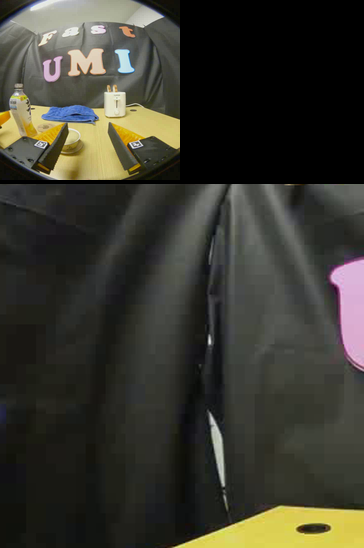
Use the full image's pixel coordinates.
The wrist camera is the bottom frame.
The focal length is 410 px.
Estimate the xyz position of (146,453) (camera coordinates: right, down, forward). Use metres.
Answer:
(-0.095, 0.218, 0.924)

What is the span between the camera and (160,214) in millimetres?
1050

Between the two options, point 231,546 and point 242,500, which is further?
point 242,500

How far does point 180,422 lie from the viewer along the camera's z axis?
0.962 metres

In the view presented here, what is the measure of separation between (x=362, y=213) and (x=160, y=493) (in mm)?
860

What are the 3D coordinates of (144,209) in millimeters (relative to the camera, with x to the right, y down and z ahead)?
(-161, -464, 1037)

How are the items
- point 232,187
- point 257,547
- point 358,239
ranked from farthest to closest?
point 232,187, point 358,239, point 257,547

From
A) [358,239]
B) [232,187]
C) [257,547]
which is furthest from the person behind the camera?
[232,187]

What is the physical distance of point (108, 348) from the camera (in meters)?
0.949

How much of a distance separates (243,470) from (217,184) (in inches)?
35.75

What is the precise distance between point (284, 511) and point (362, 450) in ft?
0.698

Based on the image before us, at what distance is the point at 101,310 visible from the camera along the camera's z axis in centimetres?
96.1

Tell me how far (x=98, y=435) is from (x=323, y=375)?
0.530 meters

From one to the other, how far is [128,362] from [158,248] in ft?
1.103

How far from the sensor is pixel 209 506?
93.4 centimetres

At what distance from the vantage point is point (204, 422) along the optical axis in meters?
0.979

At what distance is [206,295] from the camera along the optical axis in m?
1.065

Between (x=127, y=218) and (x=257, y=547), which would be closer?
(x=257, y=547)

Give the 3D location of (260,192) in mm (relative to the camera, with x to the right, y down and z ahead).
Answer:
(148, -537, 1014)

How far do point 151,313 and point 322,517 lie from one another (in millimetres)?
658

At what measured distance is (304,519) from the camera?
643 millimetres

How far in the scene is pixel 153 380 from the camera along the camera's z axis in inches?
37.95

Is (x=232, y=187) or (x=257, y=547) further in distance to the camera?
(x=232, y=187)
